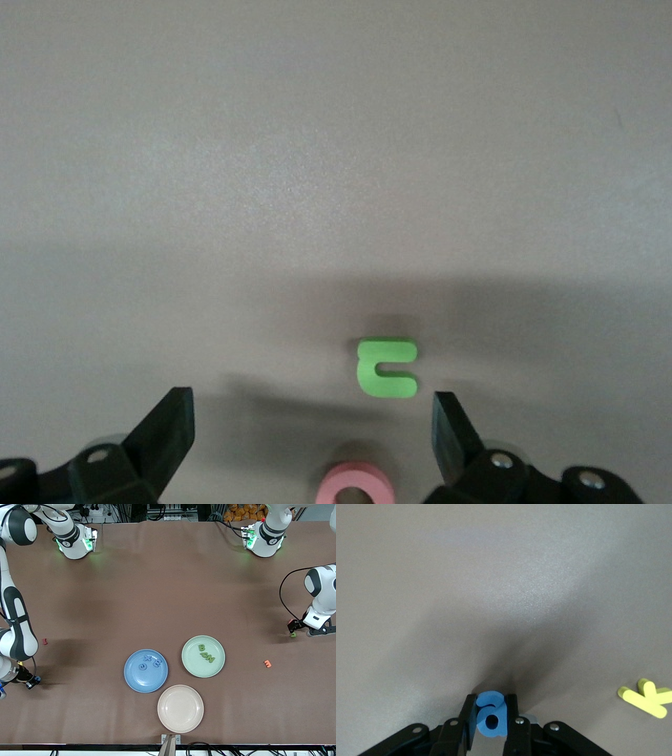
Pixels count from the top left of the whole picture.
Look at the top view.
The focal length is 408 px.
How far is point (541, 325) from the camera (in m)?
0.168
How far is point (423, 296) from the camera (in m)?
0.171
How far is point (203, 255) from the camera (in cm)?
17.8
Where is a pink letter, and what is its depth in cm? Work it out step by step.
Position in the image: (357, 484)
Opposite edges: (320, 482), (389, 482)
Size in pixels = 389 - 320 = 69 px
Actual size ≈ 2.9 cm
Depth = focal length * actual size / size in pixels = 408 * 2.9 / 69 = 17.1 cm
